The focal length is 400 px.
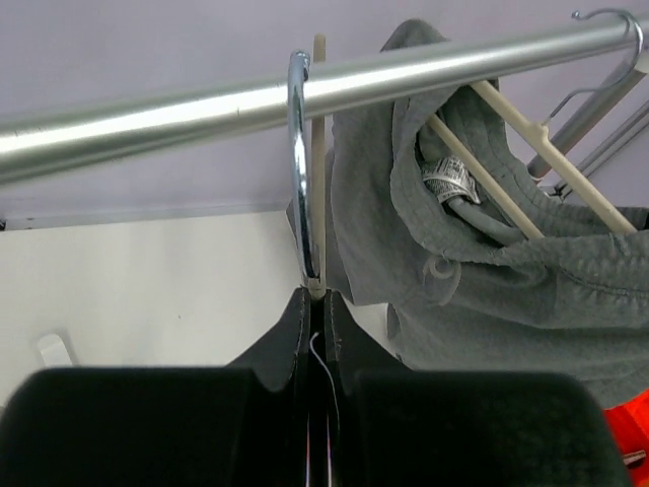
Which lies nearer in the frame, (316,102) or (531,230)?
(316,102)

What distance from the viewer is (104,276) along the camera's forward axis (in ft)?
2.036

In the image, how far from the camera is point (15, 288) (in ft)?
1.916

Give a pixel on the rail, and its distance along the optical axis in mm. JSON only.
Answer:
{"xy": [203, 102], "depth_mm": 137}

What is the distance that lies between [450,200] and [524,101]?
1.389 ft

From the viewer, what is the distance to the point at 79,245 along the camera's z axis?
63.9cm

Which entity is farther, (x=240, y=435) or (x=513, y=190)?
(x=513, y=190)

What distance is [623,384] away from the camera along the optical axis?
1.004ft

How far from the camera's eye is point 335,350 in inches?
3.44

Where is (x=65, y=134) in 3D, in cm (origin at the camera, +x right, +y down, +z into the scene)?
(-7.8, -3.4, 11.8)

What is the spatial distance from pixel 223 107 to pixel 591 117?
1.082ft

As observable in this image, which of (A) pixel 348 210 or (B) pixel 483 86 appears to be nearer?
(B) pixel 483 86

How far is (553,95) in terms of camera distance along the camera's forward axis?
2.241ft

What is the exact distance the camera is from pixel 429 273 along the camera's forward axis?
16.22 inches

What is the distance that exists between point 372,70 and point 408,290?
344 millimetres

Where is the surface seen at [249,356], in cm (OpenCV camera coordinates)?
(-1.6, 2.3, 8.4)

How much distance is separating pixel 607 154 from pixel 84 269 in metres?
1.051

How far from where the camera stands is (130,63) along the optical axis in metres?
0.456
